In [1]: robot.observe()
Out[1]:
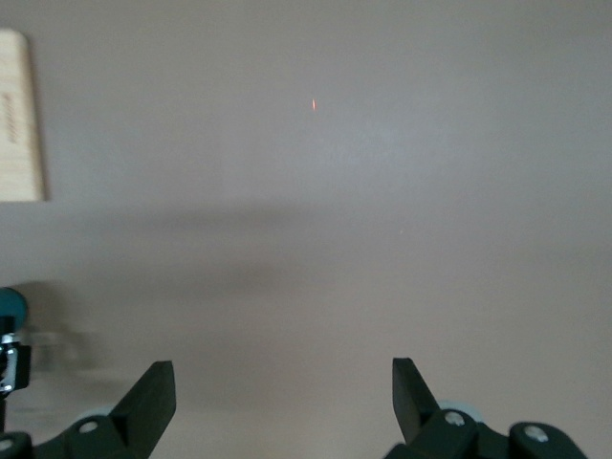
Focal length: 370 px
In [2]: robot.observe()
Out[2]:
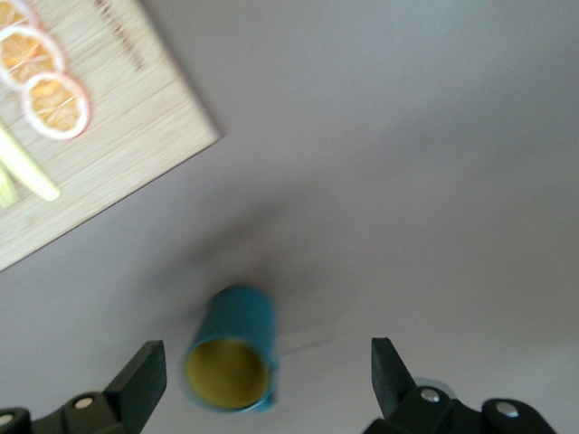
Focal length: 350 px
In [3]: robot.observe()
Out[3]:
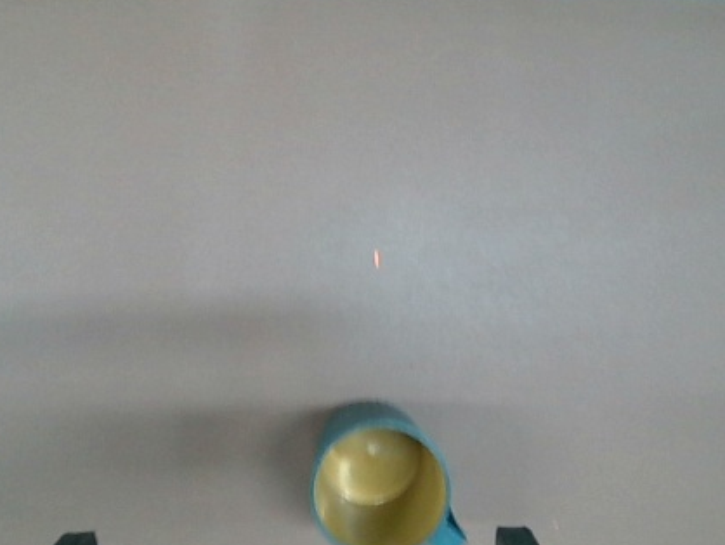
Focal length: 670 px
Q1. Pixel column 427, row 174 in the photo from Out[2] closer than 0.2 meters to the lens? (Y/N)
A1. N

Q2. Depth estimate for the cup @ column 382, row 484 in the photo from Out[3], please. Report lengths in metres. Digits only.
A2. 0.471

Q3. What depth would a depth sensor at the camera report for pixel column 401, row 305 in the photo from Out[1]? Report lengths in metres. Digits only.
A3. 0.577

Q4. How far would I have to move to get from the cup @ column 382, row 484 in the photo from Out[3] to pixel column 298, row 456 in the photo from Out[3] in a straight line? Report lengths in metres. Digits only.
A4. 0.062

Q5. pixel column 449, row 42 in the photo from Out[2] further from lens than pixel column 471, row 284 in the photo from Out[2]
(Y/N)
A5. N

